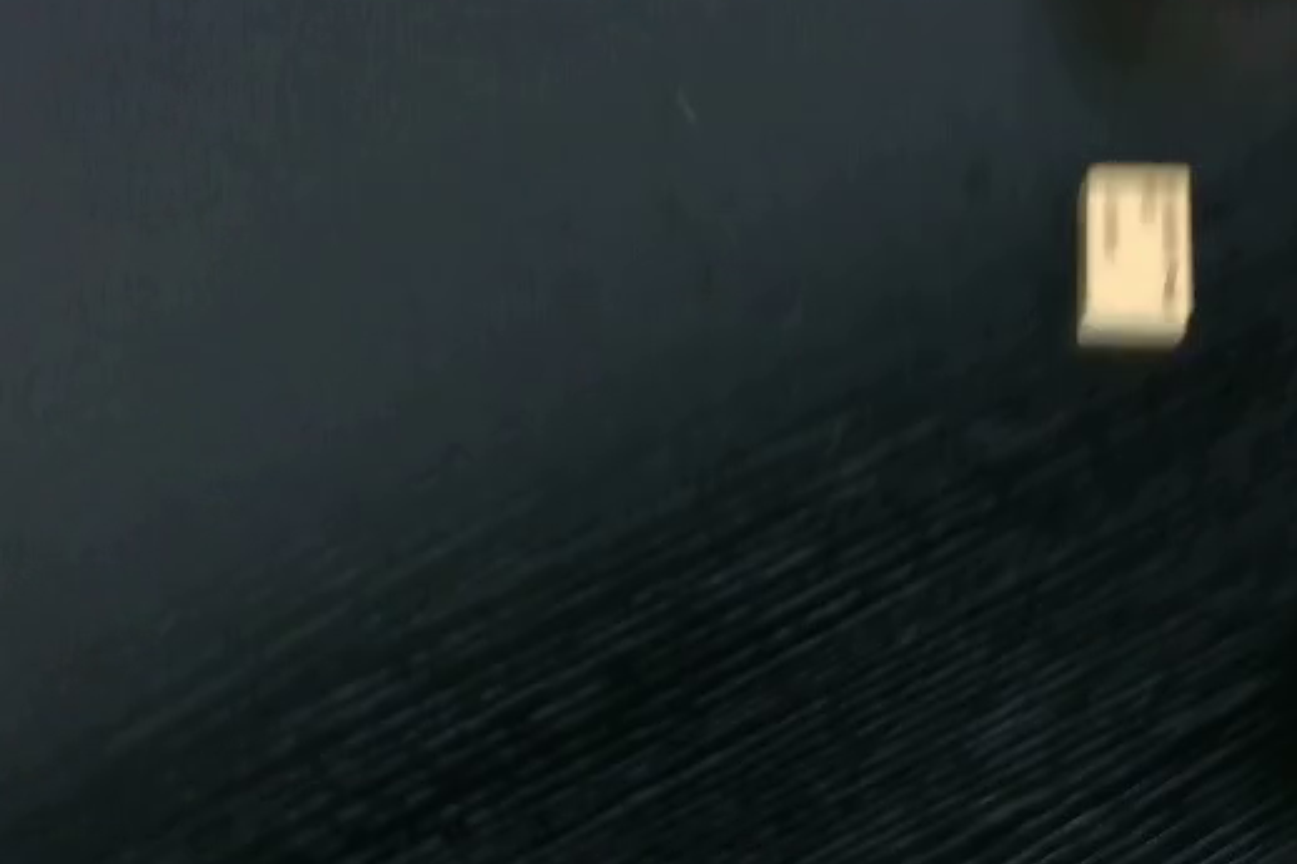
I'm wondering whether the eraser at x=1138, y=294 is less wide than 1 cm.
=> No.
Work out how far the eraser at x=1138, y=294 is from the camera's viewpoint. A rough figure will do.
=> 34 cm.
